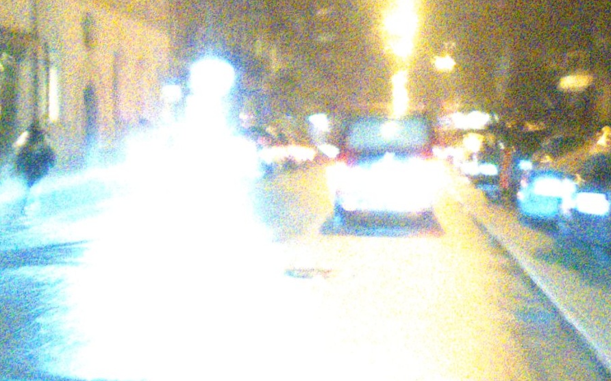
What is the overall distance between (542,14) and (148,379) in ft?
91.6

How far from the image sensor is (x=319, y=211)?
19.0m

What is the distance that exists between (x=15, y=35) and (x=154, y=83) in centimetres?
1332

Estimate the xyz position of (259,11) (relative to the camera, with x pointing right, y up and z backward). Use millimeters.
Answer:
(-2667, 9994, -64672)

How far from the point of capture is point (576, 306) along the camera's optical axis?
34.0 ft

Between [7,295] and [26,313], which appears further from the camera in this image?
[7,295]

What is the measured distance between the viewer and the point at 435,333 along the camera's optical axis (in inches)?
350

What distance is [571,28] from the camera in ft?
109

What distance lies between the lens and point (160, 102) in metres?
37.2

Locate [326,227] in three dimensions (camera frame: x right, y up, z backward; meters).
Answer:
(0.35, -0.59, -18.75)

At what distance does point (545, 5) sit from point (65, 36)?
66.0 ft

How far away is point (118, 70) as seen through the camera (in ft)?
110

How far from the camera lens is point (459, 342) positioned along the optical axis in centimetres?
853

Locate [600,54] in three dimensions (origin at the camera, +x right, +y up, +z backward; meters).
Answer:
(9.04, 3.98, -33.19)

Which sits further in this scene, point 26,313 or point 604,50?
point 604,50

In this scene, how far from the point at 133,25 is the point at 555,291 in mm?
24760

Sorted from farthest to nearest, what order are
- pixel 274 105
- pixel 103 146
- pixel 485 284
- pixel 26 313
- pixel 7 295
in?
1. pixel 274 105
2. pixel 103 146
3. pixel 485 284
4. pixel 7 295
5. pixel 26 313

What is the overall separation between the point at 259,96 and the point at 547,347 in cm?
5377

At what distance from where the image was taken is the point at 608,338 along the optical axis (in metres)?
8.61

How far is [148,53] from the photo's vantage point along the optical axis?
36883mm

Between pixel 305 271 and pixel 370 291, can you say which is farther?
pixel 305 271

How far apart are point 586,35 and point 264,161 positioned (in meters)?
11.0

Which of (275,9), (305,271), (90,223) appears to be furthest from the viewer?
(275,9)
